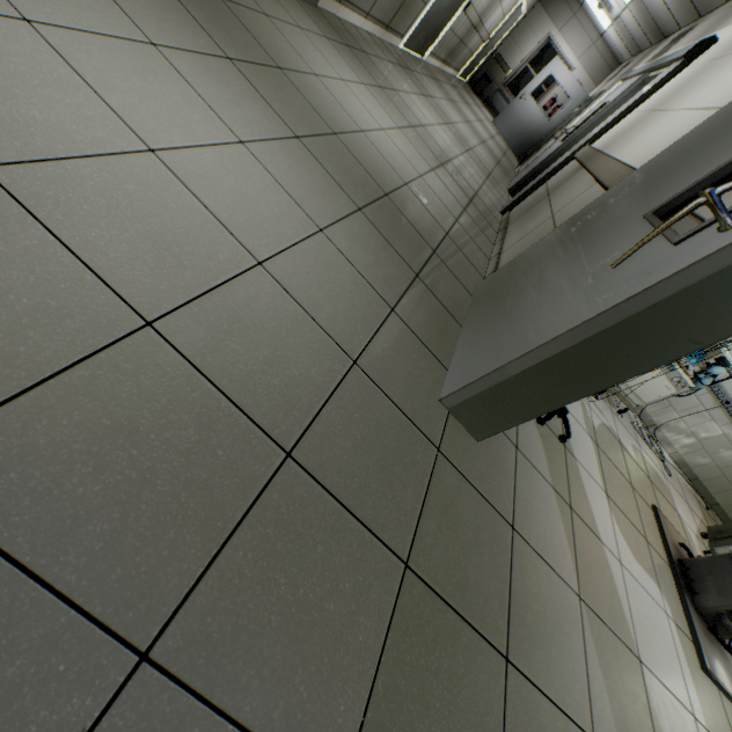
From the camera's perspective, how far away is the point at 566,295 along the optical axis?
60.6 inches

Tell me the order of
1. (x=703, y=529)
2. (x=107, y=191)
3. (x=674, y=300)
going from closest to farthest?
1. (x=107, y=191)
2. (x=674, y=300)
3. (x=703, y=529)

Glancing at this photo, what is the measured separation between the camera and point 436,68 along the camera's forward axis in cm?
823

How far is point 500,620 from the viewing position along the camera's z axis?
4.22 ft

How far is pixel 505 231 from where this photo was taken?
13.4 feet

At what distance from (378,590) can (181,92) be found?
1980 mm

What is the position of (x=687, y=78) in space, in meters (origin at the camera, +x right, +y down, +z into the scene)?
(2.89, -2.59, 3.34)

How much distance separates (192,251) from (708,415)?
555 cm

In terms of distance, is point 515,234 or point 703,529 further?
point 703,529

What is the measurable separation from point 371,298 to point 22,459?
1339mm

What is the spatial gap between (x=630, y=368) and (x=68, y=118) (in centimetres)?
198

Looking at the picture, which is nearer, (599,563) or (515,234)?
(599,563)

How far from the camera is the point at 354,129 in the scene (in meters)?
2.72

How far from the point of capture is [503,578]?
4.60 feet

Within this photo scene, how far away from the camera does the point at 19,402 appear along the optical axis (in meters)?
0.70

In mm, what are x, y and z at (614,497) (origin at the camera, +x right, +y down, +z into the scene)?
(1765, 934, 2636)

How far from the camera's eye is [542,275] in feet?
6.36

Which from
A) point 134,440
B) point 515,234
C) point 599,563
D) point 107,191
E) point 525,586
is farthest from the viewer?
point 515,234

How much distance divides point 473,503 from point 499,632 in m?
0.43

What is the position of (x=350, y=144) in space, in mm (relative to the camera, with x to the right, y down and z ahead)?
(-107, -1506, 2515)

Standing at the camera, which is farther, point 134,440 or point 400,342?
point 400,342

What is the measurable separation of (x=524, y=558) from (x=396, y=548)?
745 millimetres

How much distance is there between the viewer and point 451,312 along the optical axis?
2.28m
